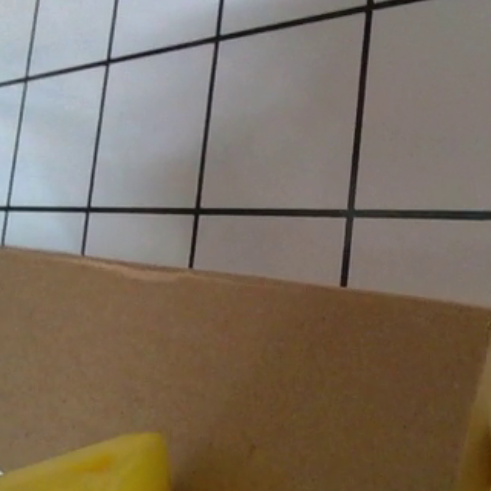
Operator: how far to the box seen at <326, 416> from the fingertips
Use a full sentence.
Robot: The Euclidean distance from the gripper fingertips to the box seen at <326, 416> is 0.3 in.
